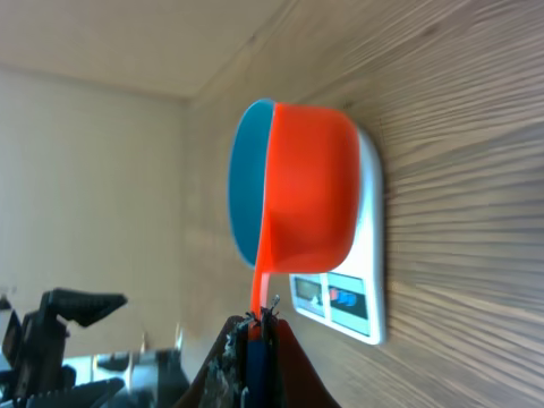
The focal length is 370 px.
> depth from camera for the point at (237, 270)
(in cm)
about 69.6 cm
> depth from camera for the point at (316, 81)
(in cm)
about 46.1 cm
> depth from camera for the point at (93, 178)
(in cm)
about 99.8 cm
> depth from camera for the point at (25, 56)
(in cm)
about 82.1 cm
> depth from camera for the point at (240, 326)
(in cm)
about 8.3 cm
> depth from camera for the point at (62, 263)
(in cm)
about 97.4 cm
